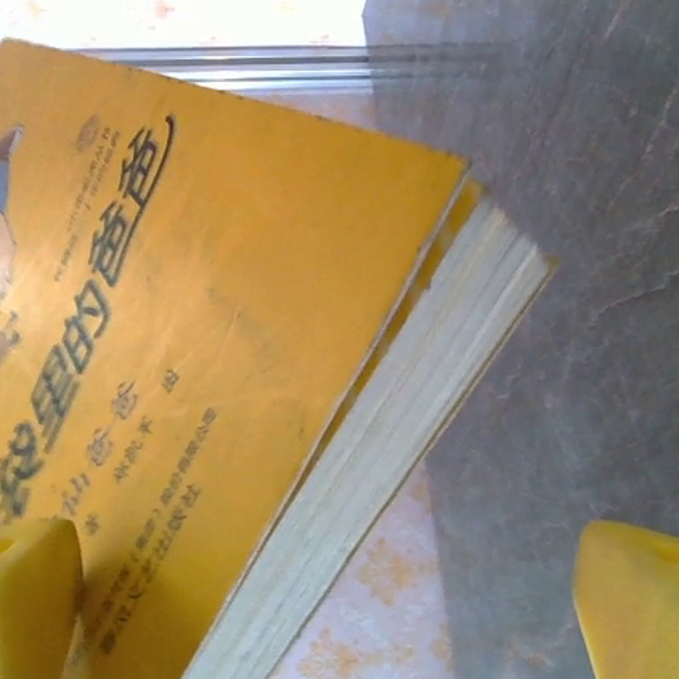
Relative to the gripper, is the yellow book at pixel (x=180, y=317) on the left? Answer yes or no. Yes.
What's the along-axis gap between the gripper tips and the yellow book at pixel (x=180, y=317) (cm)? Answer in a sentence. For the fingertips to be even with the yellow book at pixel (x=180, y=317), the arm must advance 1.5 centimeters.
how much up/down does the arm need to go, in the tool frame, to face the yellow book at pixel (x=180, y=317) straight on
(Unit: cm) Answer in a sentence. Viewed through the wrist-mounted camera, the yellow book at pixel (x=180, y=317) is displaced vertically from the gripper's boresight by 3.2 centimeters up.
